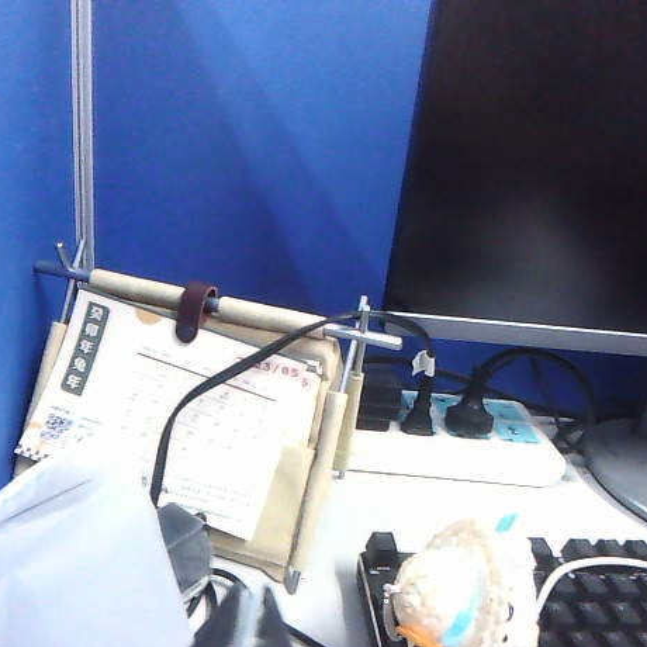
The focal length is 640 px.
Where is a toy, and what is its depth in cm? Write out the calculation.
Pixel: (462, 597)
Edge pixels: (389, 603), (535, 594)
Size in pixels = √((535 - 389)² + (603 - 594)²) = 146 px
Real size ≈ 6.6 cm
Depth = focal length · real size / size in pixels = 640 · 6.6 / 146 = 28.9 cm
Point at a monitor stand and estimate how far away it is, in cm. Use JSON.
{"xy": [646, 463], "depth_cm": 54.4}
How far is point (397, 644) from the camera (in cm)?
31.8
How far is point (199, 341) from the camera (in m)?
0.401
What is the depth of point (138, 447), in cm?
39.4
